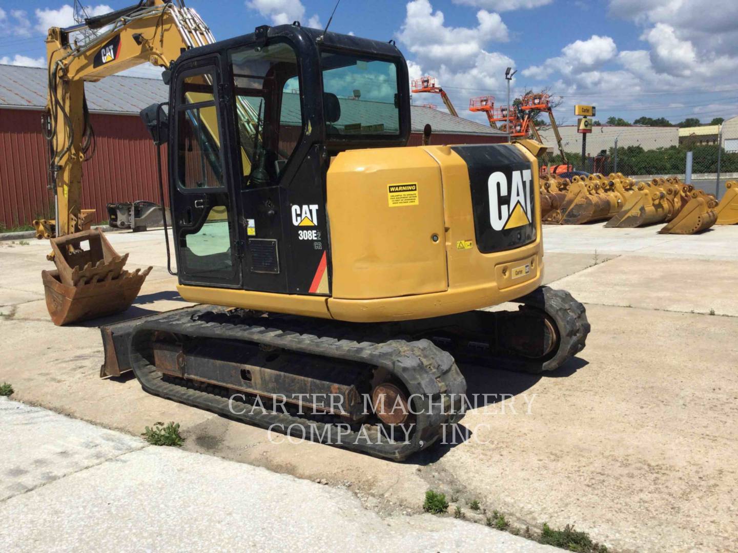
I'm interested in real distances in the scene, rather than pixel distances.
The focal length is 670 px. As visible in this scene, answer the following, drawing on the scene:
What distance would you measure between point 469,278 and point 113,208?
60.7 ft

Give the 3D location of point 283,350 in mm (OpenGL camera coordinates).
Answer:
(-635, -547, -4922)

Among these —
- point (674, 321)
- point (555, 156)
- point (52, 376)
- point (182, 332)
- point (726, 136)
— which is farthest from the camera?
point (726, 136)

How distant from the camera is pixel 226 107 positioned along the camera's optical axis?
466 centimetres

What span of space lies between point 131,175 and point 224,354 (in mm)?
19276

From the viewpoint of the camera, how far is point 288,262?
455cm

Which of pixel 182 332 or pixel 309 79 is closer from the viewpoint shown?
pixel 309 79

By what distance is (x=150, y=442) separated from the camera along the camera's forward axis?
15.1ft

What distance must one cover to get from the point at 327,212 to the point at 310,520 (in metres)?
1.88

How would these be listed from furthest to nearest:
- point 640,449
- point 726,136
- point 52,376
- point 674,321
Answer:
point 726,136, point 674,321, point 52,376, point 640,449

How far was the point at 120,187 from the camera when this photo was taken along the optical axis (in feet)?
73.4

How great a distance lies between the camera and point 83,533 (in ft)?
11.3

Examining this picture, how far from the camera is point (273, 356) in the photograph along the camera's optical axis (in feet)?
16.3

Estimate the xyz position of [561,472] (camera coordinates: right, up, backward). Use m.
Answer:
(1.13, -1.16, -3.93)

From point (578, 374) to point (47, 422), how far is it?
4.30 metres

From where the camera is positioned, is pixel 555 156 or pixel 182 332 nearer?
pixel 182 332

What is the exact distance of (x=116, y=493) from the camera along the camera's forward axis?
3.86m

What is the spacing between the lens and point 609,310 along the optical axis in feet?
26.5

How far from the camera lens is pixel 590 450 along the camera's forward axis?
13.8ft

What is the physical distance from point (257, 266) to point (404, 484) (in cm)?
184

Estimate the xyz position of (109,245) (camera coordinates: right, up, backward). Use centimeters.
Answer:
(-319, 39, -817)

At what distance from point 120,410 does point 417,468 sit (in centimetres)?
257

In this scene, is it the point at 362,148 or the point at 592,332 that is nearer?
the point at 362,148
